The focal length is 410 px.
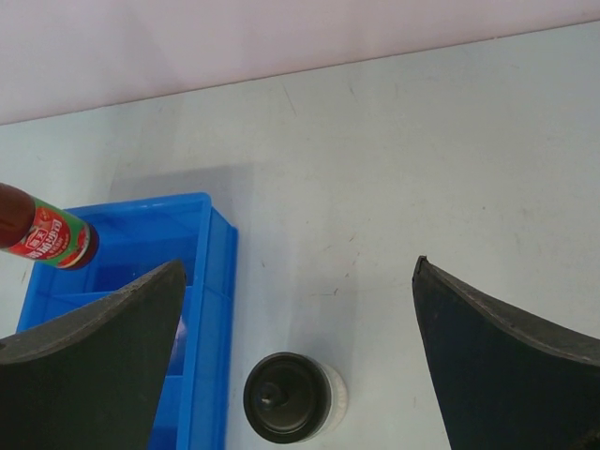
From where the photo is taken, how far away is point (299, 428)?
27.9 cm

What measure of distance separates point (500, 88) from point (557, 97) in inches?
2.38

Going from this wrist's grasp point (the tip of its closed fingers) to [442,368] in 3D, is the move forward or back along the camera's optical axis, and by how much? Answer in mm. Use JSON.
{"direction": "back", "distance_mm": 31}

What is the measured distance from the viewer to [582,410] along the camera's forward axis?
0.061 meters

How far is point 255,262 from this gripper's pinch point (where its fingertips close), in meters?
0.311

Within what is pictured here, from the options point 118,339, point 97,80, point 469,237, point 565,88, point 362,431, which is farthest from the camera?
point 97,80

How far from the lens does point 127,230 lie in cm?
46.6

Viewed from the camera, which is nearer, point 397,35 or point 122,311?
point 122,311

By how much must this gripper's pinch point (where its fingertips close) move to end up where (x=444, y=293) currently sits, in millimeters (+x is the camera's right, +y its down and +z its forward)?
(43, 3, -32)

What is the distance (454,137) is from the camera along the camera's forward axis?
456 mm

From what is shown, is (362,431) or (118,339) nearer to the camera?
(118,339)

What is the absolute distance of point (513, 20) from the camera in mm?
479

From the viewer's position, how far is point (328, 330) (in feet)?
1.334

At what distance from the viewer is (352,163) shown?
0.475 metres

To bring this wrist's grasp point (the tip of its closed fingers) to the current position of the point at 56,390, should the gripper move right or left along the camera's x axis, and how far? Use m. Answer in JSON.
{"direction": "left", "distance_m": 0.041}

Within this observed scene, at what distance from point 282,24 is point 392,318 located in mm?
367

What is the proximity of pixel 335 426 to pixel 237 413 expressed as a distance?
0.101 m

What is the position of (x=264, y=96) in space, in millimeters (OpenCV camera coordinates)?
(-48, -175, 549)

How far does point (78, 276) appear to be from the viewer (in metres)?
0.464

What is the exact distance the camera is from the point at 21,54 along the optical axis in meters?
0.540

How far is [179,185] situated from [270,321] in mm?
222

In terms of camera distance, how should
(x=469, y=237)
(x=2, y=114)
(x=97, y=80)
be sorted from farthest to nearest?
(x=2, y=114) > (x=97, y=80) > (x=469, y=237)

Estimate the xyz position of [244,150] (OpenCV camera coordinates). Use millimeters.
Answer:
(-72, -96, 521)

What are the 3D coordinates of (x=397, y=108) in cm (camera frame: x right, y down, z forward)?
(11.9, -14.2, 49.1)

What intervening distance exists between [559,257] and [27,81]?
71.6cm

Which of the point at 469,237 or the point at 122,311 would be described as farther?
the point at 469,237
